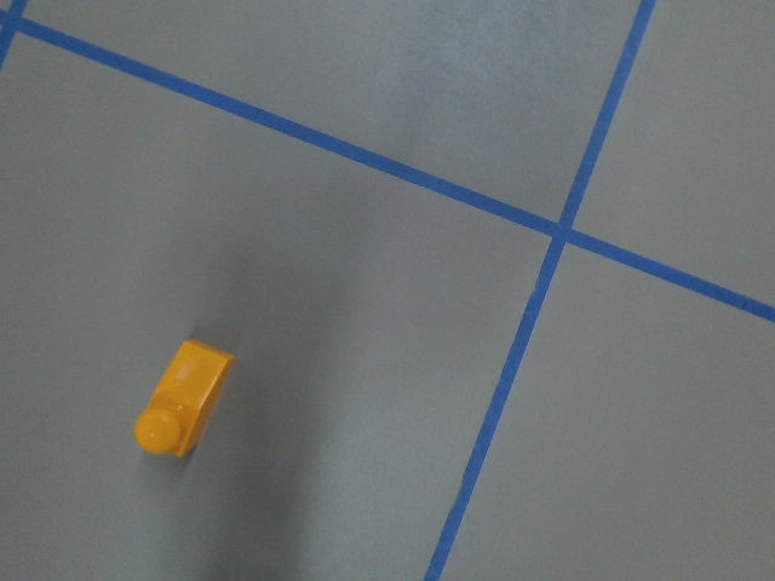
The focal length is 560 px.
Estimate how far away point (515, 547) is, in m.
0.385
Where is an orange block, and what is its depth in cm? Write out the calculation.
Location: (183, 397)
Opposite edges: (158, 453), (206, 346)
Size in the image = sqrt((206 - 158)^2 + (453 - 346)^2) = 117 px
Actual size ≈ 7.1 cm
Depth = focal length * actual size / size in the image = 560 * 7.1 / 117 = 34.0 cm
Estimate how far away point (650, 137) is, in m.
0.396
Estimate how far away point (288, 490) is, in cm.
38.2
